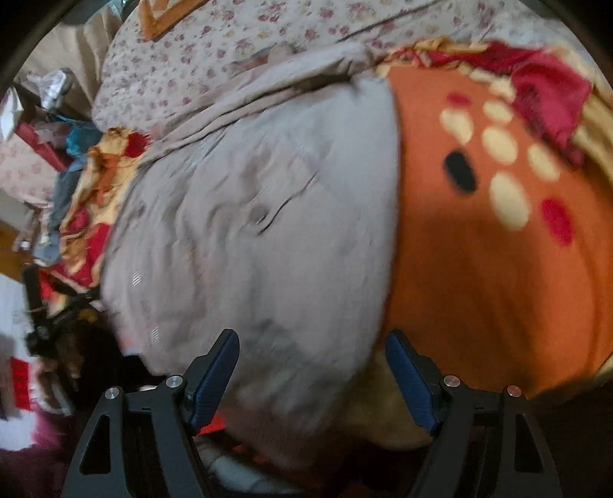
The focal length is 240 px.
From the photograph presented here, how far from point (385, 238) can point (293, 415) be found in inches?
4.36

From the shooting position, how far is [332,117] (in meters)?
0.169

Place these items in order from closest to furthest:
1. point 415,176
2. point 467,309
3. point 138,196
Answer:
point 467,309, point 415,176, point 138,196

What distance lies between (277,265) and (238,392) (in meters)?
0.084

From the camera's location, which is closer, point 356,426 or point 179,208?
point 356,426

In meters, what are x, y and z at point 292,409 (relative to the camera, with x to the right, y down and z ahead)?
(-0.009, 0.079, 0.116)

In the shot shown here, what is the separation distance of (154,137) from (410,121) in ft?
1.438

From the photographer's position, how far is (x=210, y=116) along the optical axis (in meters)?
0.262

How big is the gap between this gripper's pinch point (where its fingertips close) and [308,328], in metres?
0.009

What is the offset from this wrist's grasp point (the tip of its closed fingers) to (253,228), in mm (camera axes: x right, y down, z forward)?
(-38, -64, 25)

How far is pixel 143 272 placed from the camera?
0.545ft

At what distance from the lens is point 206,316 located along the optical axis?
0.482 ft

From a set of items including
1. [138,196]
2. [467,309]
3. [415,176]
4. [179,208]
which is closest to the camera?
[467,309]

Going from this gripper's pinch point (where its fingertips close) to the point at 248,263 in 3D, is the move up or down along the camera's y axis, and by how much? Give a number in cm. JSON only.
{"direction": "up", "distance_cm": 4.0}

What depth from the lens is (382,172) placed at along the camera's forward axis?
132 mm

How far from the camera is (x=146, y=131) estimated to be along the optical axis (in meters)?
0.548

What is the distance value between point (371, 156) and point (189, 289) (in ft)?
0.506

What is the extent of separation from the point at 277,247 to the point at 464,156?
140 millimetres

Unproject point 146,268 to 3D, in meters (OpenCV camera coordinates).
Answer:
(-0.136, -0.001, 0.166)

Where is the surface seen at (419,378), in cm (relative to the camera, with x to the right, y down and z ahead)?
(4.1, 4.0, 7.3)

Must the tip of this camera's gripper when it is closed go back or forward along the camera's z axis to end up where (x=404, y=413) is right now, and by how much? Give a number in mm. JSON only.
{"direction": "back", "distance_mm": 30}

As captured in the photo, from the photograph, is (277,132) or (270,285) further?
(277,132)

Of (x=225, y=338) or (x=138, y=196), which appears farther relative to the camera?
(x=138, y=196)

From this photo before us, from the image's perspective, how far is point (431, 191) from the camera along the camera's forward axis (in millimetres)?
122

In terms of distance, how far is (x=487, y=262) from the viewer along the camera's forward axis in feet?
0.317

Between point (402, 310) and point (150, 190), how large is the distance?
0.340m

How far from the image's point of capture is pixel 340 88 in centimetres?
19.9
